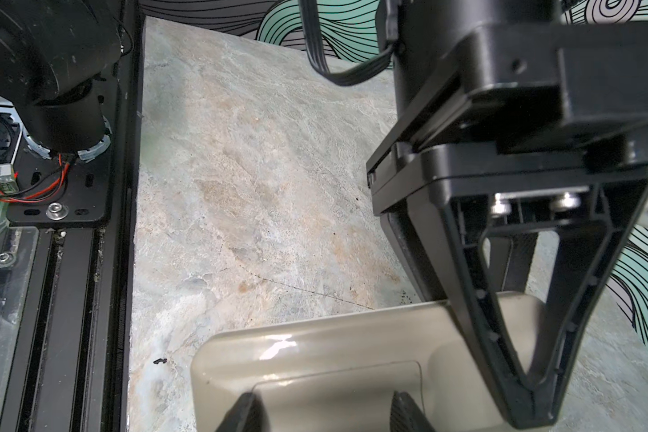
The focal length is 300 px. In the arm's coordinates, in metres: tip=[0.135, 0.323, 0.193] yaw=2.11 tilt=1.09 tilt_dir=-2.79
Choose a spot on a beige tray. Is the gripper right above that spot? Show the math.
Beige tray: at (326, 360)
Spot straight below the gripper: (318, 410)
Offset right in the image ≈ 0.001 m
Offset up in the image ≈ 0.013 m
Image right, in the arm's axes = (cos(yaw), sin(yaw)) = (cos(2.11), sin(2.11)) = (-0.513, 0.858)
Image up, in the arm's axes = (-sin(yaw), cos(yaw)) = (-0.858, -0.513)
Move = offset right × image right + offset up × image up = 0.001 × (-0.513, 0.858) + 0.013 × (-0.858, -0.513) = (-0.012, -0.006) m
Goal = tip + move = (0.135, 0.323) + (-0.012, -0.006) = (0.123, 0.317) m
Distance to move = √((-0.012)² + (-0.006)²) = 0.013 m
Lined up (within 0.02 m)? 0.013 < 0.02, so yes
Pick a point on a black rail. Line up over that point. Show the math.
Black rail: at (76, 300)
Spot straight below the gripper: (318, 410)
Offset right in the image ≈ -0.144 m
Offset up in the image ≈ 0.090 m
Image right, in the arm's axes = (cos(yaw), sin(yaw)) = (cos(2.11), sin(2.11)) = (-0.513, 0.858)
Image up, in the arm's axes = (-sin(yaw), cos(yaw)) = (-0.858, -0.513)
Move = offset right × image right + offset up × image up = -0.144 × (-0.513, 0.858) + 0.090 × (-0.858, -0.513) = (-0.003, -0.170) m
Goal = tip + move = (0.135, 0.323) + (-0.003, -0.170) = (0.132, 0.153) m
Distance to move = √((-0.003)² + (-0.170)²) = 0.170 m
Lined up before the move (within 0.02 m)? 0.170 ≥ 0.02, so no
